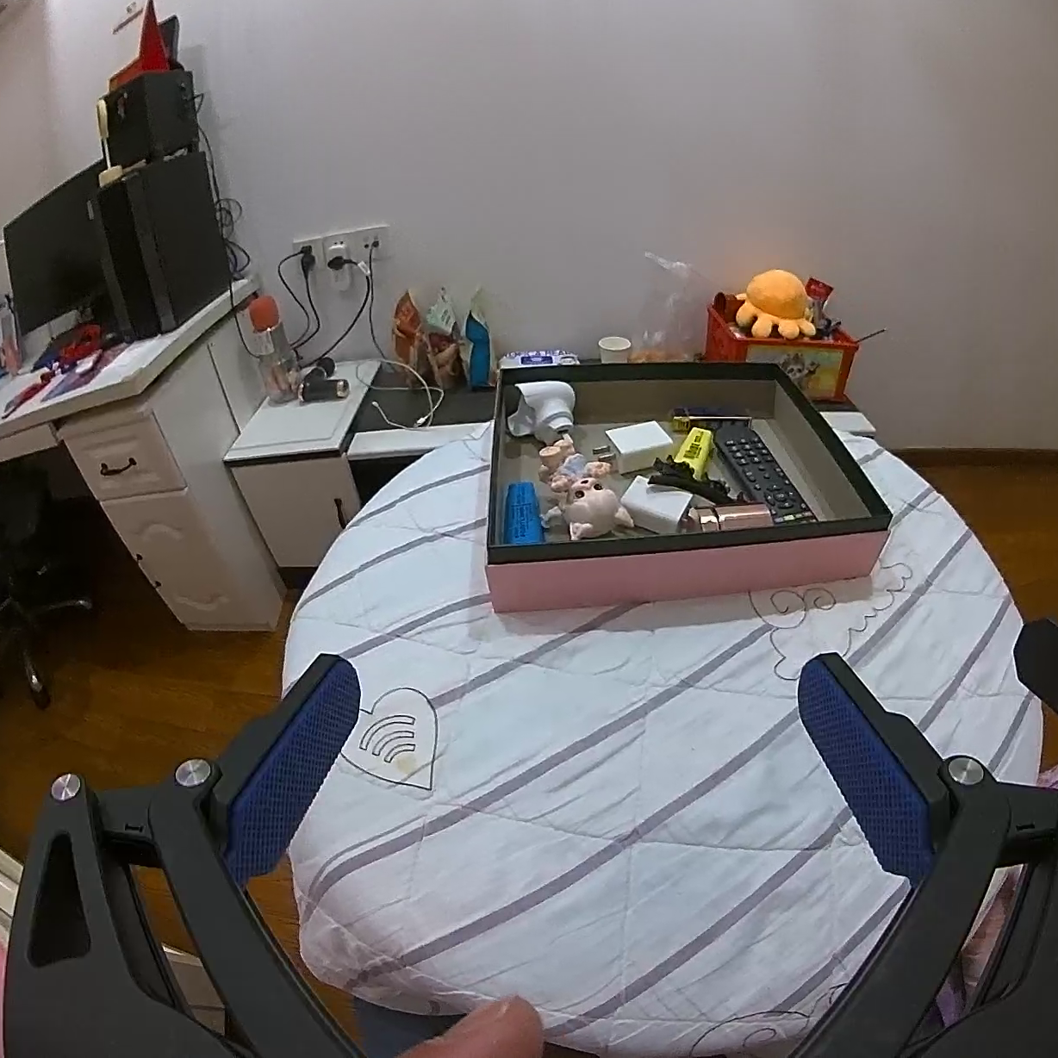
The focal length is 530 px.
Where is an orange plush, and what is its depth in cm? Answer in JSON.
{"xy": [775, 297], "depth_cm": 106.0}
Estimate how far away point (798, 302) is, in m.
1.066
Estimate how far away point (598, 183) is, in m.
1.040
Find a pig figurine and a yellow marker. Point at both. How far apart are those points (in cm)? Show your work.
Pig figurine: pixel (594, 511), depth ≈ 36.8 cm
Yellow marker: pixel (694, 453), depth ≈ 44.3 cm
Difference across the image ≈ 10.1 cm
Depth difference = 44.3 - 36.8 = 7.5 cm
Total distance = √(difference across the image² + depth difference²) = √(10.1² + 7.5²) = 12.6 cm
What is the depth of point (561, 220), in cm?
109.1
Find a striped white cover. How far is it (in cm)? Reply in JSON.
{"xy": [627, 842], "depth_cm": 22.8}
